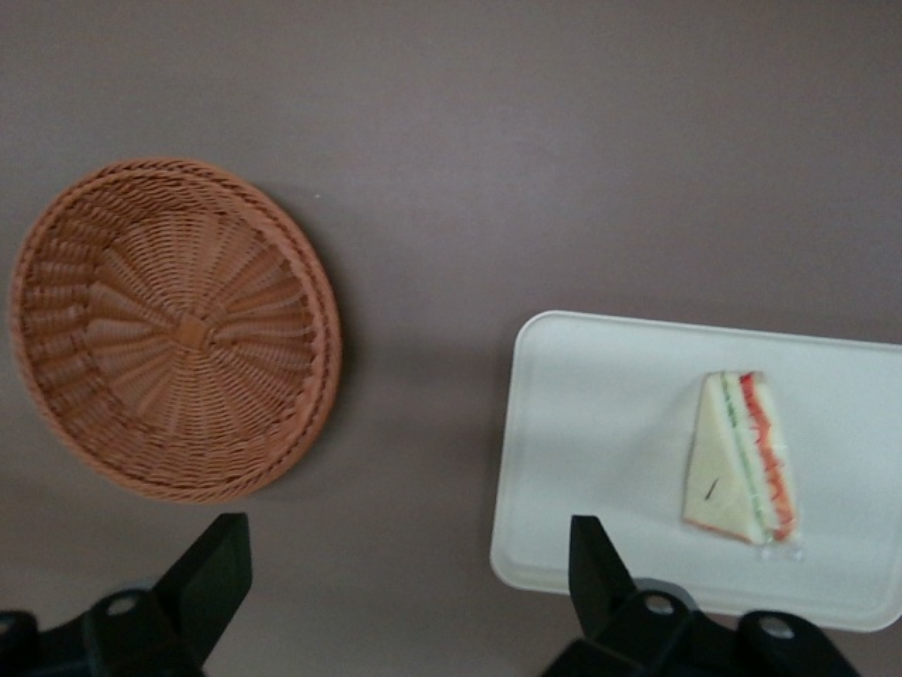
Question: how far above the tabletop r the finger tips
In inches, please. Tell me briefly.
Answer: The drop is 13.2 in.

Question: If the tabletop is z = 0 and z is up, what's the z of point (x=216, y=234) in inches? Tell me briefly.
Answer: It's 0.6 in up.

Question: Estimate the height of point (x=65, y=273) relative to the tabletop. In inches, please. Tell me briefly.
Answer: Its height is 1.2 in.

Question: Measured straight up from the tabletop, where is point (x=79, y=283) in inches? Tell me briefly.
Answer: It's 0.7 in up.

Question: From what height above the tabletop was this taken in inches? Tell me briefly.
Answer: The camera is at 19.1 in.

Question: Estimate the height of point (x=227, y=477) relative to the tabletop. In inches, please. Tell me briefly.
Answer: Its height is 1.8 in.

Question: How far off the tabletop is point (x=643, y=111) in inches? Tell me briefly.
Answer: It's 0.0 in up.

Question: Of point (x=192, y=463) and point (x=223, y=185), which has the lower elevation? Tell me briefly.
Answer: Point (x=192, y=463) is lower.

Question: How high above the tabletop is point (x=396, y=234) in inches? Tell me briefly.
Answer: It's 0.0 in up.

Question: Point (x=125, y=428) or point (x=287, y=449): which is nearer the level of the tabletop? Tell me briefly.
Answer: It's point (x=125, y=428).

